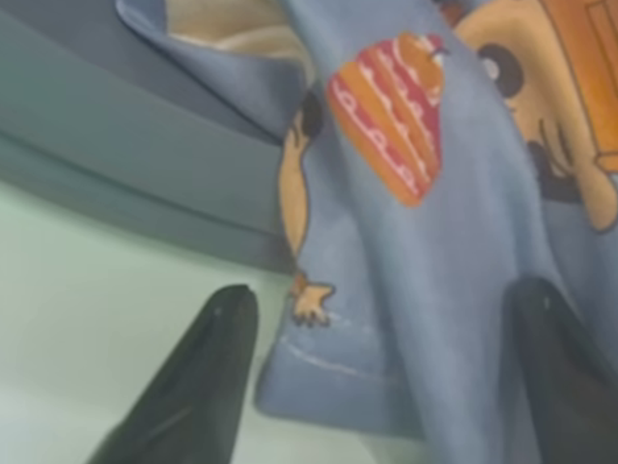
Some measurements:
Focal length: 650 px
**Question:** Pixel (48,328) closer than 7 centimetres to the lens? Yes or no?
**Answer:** No.

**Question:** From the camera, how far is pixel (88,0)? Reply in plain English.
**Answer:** The camera's distance to pixel (88,0) comes out to 9.7 centimetres.

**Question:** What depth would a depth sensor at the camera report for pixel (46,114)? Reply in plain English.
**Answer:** Looking through the camera, pixel (46,114) is about 8.7 centimetres away.

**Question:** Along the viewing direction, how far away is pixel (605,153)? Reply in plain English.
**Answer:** From the lens, pixel (605,153) is about 8.2 centimetres away.

